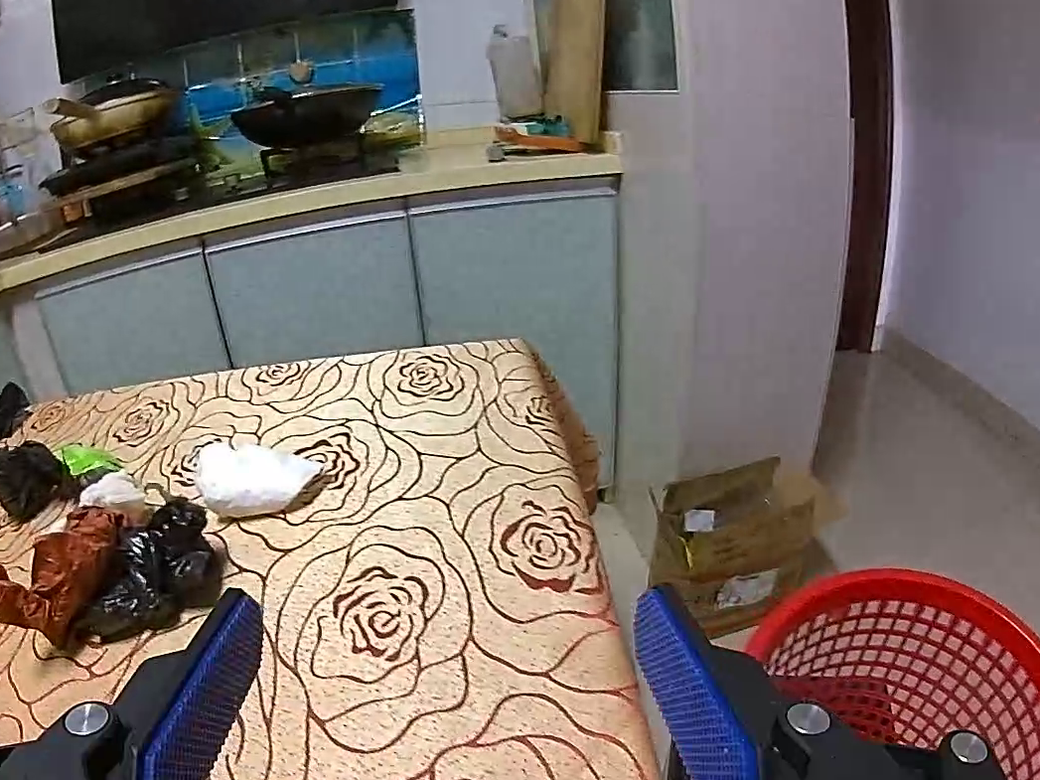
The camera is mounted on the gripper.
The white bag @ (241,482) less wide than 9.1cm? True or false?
True.

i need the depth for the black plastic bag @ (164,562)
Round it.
~30cm.

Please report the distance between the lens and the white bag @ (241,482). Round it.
~35cm.

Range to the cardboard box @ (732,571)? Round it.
~94cm.

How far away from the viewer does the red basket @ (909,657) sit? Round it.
~26cm.

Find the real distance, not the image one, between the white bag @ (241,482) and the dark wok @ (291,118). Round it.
~92cm.

